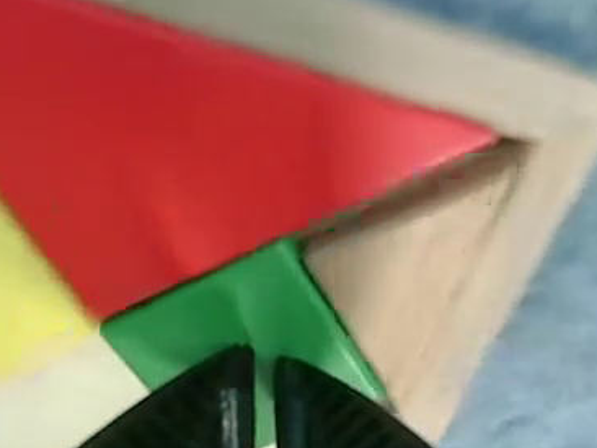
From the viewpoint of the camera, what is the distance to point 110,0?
92 millimetres

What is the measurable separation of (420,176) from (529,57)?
0.070 feet

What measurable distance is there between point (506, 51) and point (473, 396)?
66 mm

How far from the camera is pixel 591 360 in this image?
12.8 centimetres

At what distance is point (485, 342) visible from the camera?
0.12m

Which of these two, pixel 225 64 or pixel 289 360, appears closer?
pixel 225 64

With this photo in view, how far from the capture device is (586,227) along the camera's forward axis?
0.12m

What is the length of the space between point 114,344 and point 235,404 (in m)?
0.02

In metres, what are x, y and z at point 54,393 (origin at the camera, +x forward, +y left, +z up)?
(0.134, 0.044, -0.031)

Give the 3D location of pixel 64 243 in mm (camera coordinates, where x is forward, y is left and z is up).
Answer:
(109, 35, -3)

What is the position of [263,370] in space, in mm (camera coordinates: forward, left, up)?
(121, 6, -24)

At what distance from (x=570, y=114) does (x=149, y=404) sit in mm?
70

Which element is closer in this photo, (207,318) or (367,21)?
(367,21)

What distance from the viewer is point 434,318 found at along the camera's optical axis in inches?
4.61

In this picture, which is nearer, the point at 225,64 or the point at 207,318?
the point at 225,64

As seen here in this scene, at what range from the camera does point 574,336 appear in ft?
0.41

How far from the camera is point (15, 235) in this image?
109 mm

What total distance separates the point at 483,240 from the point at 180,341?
50 millimetres

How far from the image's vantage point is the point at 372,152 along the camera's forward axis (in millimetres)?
100

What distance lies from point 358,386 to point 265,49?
60mm

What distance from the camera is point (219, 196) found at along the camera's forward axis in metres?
0.10
